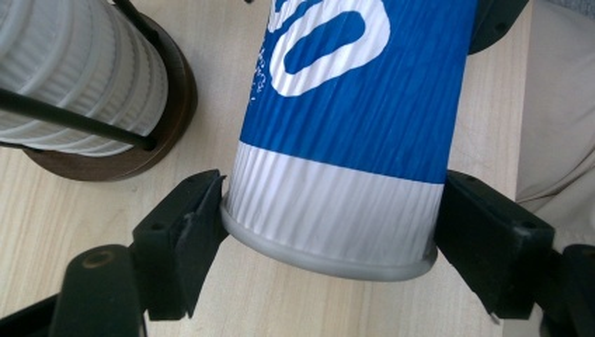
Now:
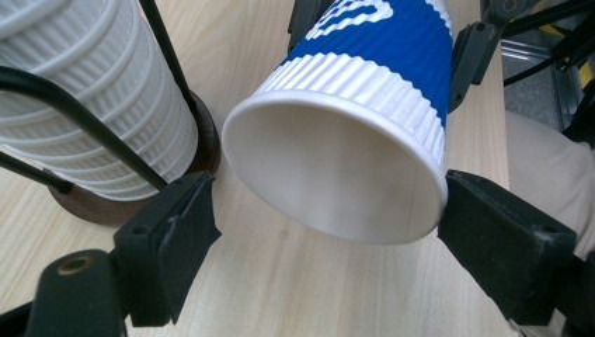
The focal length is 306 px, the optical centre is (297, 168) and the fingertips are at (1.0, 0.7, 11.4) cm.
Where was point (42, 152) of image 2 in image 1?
out of view
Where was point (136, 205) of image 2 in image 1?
[116, 160]
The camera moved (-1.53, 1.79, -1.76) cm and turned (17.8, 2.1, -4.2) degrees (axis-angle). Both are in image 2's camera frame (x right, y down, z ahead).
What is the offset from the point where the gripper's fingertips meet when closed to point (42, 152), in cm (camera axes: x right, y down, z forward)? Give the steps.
Match in image 1: out of view, so can't triangulate
Estimated depth ~ 12.2 cm
Right of the camera = (x - centre x) * depth / focal length = (42 - 297) * 12.2 / 306 = -10.2 cm
Down from the camera = (y - centre y) * depth / focal length = (152 - 168) * 12.2 / 306 = -0.6 cm
Offset = (right, down, depth) - fingertips = (-10.2, -0.6, 12.2) - (1.0, 0.7, 11.4) = (-11.2, -1.3, 0.8) cm
Is that point where the fingertips would close? no
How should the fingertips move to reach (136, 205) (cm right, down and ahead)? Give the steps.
Match in image 1: (116, 160)
Lens distortion: small
With the camera's turn undone = (116, 160) rotated by (-17.8, -2.1, 4.2) degrees = (91, 244)
Parallax in x = 91 - 136 = -45 px
Pixels from centre = 91 - 297 = -206 px
Depth = (focal length * move right - pixels from centre * move ahead) / parallax = (306 * (-1.53) - (-206) * (-1.76)) / (-45) = (-468.18 - 362.56) / (-45) = -830.74 / (-45) = 18.5 cm
Right of the camera = (x - centre x) * depth / focal length = (136 - 297) * 18.5 / 306 = -9.7 cm
Down from the camera = (y - centre y) * depth / focal length = (205 - 168) * 18.5 / 306 = 2.2 cm
Offset = (right, down, depth) - fingertips = (-9.7, 2.2, 18.5) - (1.0, 0.7, 11.4) = (-10.7, 1.5, 7.1) cm
Is that point where the fingertips would close? no
